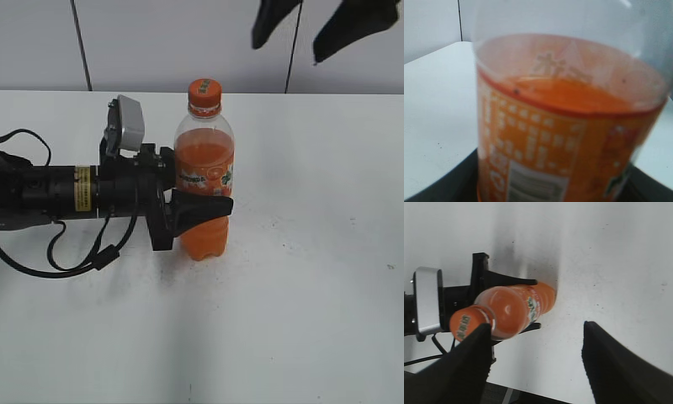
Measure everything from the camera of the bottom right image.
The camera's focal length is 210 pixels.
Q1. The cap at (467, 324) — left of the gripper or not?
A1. yes

